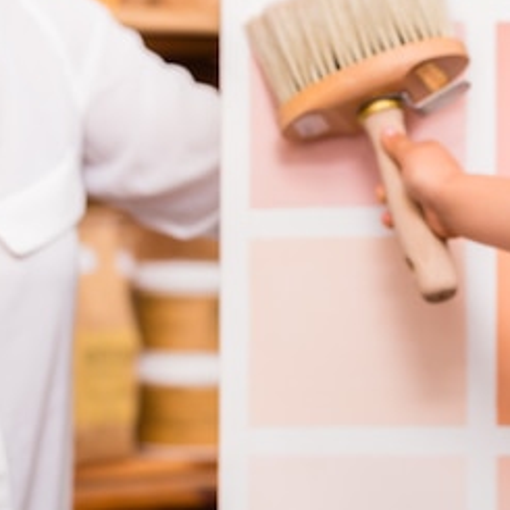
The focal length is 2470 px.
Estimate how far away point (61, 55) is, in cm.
190.6
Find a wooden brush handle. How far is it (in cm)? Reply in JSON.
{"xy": [409, 213], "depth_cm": 173.7}
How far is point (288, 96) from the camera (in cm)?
177.2
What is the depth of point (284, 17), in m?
1.776
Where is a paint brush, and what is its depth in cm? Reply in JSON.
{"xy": [367, 78], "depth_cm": 173.3}
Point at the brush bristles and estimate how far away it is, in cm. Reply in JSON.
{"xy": [348, 21], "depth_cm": 175.7}
